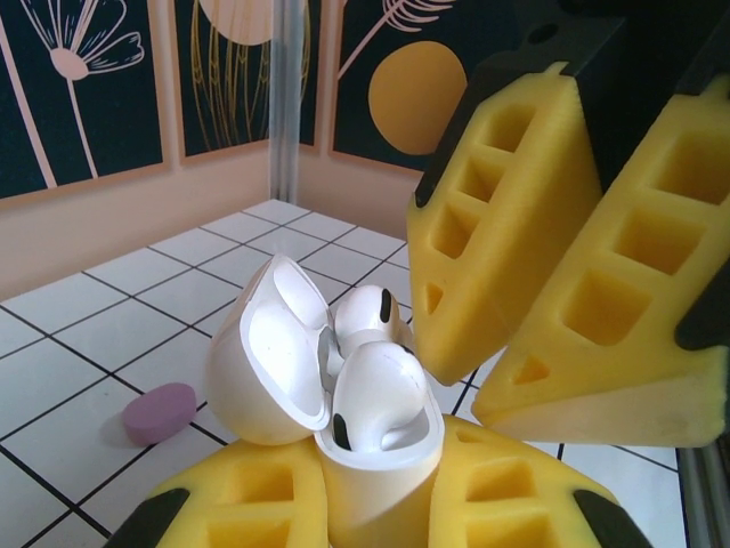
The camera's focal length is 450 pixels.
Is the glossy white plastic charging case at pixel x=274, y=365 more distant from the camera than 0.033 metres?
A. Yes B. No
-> A
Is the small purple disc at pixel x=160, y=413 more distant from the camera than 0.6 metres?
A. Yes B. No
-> B
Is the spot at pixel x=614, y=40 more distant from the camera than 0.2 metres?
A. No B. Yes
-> A
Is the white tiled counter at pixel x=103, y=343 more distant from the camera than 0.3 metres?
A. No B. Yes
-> B
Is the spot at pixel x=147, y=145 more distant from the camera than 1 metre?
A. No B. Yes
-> A
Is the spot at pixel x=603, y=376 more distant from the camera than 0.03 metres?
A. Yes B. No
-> A
